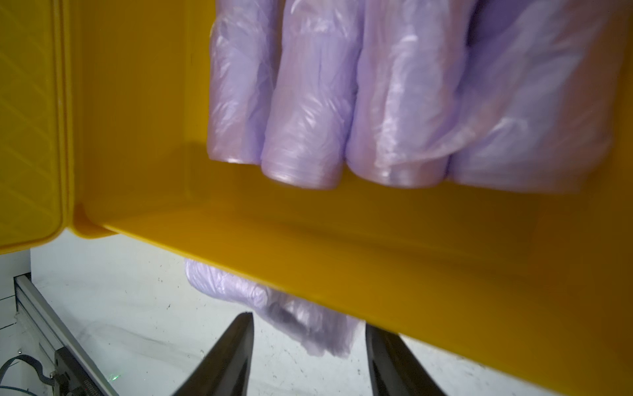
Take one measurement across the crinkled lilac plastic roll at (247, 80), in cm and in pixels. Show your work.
Real span ≈ 3.0 cm
Edges: (210, 78), (274, 82)
Span in pixels = √((274 - 210)² + (82 - 78)²) = 64 px
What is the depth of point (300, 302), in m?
0.096
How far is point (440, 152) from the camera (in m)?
0.066
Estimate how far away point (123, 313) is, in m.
0.236
